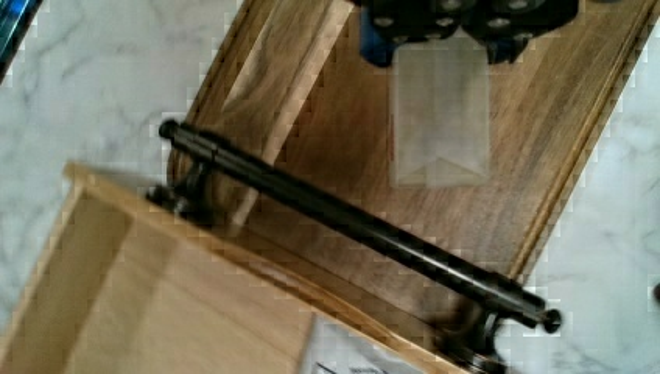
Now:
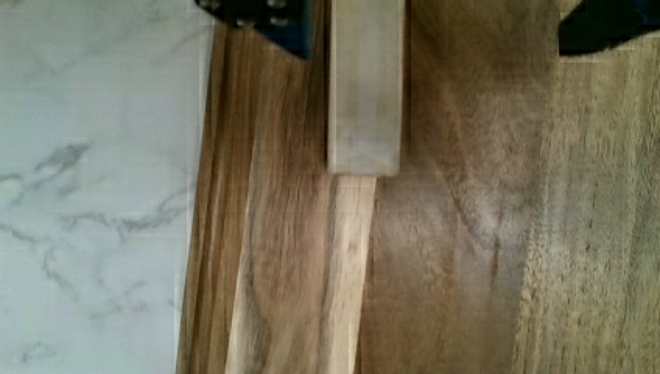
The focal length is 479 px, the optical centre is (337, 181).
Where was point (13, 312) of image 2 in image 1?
[121, 25]
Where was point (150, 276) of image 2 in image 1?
[208, 28]
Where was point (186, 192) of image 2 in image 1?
out of view
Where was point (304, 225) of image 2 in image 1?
[306, 17]
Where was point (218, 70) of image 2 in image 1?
out of view
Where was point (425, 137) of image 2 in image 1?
out of view
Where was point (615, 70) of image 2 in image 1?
out of view
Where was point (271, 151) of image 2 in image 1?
out of view
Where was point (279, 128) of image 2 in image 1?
out of view
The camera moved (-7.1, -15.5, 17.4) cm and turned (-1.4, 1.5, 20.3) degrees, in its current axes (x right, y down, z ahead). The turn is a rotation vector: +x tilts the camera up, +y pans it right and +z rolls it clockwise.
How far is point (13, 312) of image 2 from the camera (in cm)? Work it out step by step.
In image 1: (121, 25)
Lens distortion: small
Corrected for the turn = (121, 25) rotated by (1.4, -1.5, -20.3) degrees = (61, 99)
Shift in y = 99 - 312 = -213 px
Pixels from centre = 99 - 181 = -82 px
Depth = (focal length * move down - pixels from centre * move ahead) / shift = (479 * (-15.5) - (-82) * 17.4) / (-213) = (-7424.5 - (-1426.8)) / (-213) = -5997.7 / (-213) = 28.2 cm
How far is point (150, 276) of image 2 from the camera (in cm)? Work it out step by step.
In image 1: (208, 28)
Lens distortion: small
Corrected for the turn = (208, 28) rotated by (1.4, -1.5, -20.3) degrees = (146, 71)
Shift in y = 71 - 276 = -205 px
Pixels from centre = 71 - 181 = -110 px
Depth = (focal length * move down - pixels from centre * move ahead) / shift = (479 * (-15.5) - (-110) * 17.4) / (-205) = (-7424.5 - (-1914)) / (-205) = -5510.5 / (-205) = 26.9 cm
